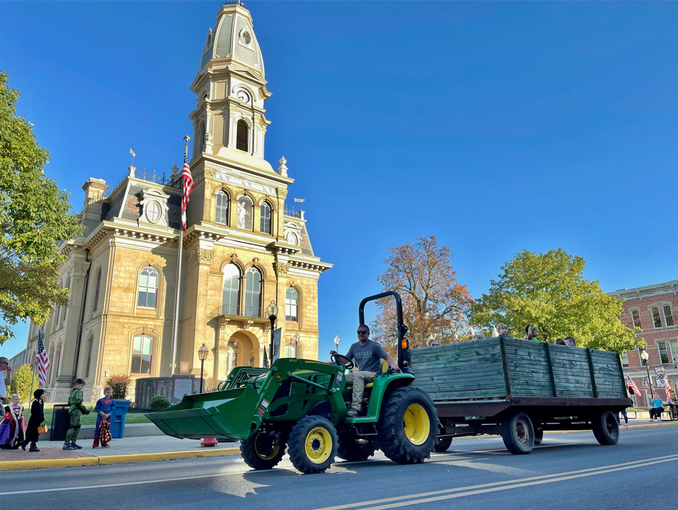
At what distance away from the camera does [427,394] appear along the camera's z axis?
27.0 ft

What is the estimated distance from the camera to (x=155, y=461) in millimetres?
10859

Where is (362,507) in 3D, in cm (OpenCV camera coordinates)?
(22, 237, 471)

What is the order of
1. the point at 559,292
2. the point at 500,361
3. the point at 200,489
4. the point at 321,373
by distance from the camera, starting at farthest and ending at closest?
the point at 559,292 → the point at 500,361 → the point at 321,373 → the point at 200,489

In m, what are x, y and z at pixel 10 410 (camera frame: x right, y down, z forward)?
(-7.81, 3.70, 11.94)

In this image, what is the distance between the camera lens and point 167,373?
112ft

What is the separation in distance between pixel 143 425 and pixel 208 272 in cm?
1845

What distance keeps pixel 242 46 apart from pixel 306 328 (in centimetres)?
2511

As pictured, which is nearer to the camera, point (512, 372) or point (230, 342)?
point (512, 372)

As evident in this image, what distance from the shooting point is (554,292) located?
34531 mm

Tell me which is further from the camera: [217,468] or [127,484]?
[217,468]

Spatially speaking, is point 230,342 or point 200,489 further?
point 230,342

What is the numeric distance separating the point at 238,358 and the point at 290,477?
102 feet

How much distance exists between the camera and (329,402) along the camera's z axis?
7613 millimetres

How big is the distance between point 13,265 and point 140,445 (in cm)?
960

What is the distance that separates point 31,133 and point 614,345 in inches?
1399

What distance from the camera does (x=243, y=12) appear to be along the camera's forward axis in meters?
45.6

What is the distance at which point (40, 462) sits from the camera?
9492mm

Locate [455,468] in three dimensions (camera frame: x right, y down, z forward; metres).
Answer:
(1.75, 3.21, 7.54)

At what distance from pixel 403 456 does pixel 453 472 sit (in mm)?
909

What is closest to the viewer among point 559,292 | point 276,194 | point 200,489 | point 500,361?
point 200,489

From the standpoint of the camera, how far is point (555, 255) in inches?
1389

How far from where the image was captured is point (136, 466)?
969cm
